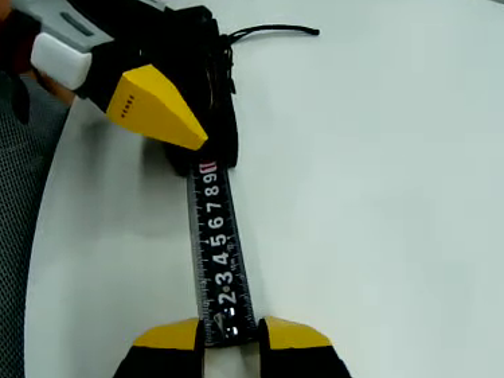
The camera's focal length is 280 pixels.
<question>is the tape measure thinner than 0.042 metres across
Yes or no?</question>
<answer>yes</answer>
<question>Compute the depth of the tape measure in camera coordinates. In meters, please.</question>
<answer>0.119 metres</answer>
